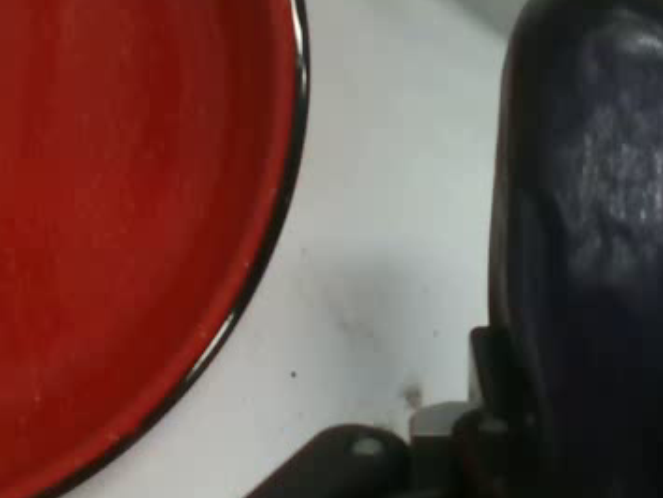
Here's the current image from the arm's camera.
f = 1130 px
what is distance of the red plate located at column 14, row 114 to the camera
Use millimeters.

324 millimeters.

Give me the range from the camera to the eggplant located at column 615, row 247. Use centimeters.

15.1 centimeters.

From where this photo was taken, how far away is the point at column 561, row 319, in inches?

6.0 inches.

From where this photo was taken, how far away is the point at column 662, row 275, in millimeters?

151 millimeters.

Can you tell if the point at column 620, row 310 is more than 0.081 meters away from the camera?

Yes.

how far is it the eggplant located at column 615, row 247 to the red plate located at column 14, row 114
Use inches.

8.6 inches.

